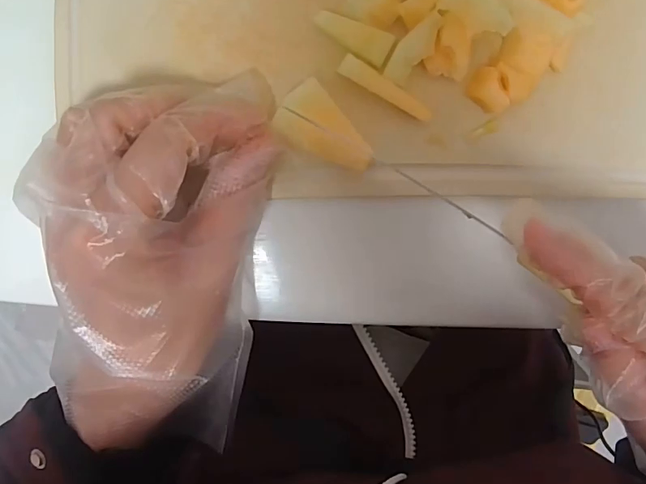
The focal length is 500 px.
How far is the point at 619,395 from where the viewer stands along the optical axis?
0.155 meters

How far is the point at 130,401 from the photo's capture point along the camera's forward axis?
190mm

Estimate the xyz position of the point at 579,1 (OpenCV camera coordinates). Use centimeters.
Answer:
(11.0, -10.9, 18.1)

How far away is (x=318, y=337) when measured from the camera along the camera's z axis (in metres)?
0.297

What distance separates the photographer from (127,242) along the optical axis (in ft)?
0.496

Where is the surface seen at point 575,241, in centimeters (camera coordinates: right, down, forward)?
(8.7, -0.1, 15.7)

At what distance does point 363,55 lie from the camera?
0.630 feet

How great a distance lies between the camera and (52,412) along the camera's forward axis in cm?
21.2

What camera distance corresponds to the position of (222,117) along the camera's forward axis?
0.175m

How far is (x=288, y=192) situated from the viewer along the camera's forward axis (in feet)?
0.702

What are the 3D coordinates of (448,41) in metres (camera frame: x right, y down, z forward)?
(0.049, -0.081, 0.184)

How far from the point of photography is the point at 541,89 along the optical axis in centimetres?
20.1
